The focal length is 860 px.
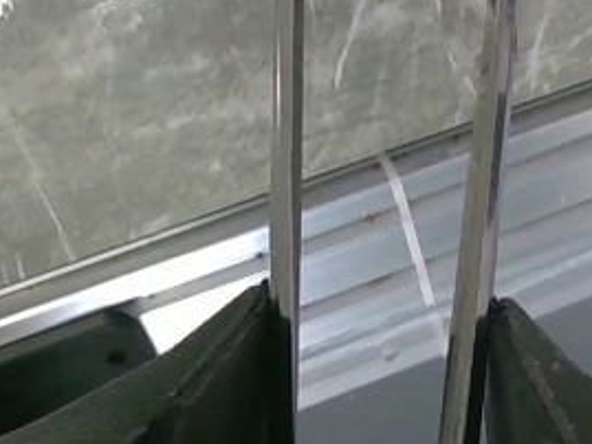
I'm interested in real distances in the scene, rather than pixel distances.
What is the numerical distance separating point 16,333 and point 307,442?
0.416ft

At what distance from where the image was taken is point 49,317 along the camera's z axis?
0.319 meters

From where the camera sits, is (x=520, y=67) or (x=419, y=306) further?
(x=419, y=306)

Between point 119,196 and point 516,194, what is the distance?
0.480 feet

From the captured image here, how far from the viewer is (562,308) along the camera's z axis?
0.360 m

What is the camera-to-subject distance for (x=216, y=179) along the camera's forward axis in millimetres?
305

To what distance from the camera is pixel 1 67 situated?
27.3cm

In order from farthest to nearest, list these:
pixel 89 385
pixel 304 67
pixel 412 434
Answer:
pixel 412 434 → pixel 89 385 → pixel 304 67

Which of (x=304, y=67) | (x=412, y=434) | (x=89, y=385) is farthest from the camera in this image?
(x=412, y=434)

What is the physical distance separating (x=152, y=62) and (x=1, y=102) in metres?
0.047

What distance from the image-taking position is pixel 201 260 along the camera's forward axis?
1.047 feet

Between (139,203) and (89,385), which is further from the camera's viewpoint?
(89,385)

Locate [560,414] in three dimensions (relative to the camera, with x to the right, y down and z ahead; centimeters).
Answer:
(2.8, 2.0, 8.8)

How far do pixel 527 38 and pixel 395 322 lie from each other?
0.407 feet

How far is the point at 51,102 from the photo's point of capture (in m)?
0.281

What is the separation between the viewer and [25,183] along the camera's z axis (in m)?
0.294

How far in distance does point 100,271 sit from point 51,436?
0.231 meters

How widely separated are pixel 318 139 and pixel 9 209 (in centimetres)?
10.4

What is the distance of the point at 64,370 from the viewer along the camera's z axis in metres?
0.323

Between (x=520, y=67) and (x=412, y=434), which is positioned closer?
(x=520, y=67)

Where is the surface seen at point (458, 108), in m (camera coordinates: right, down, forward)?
(0.059, -0.041, 0.307)

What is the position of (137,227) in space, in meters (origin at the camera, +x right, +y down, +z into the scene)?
(-0.054, 0.002, 0.309)

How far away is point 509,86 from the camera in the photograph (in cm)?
29.9
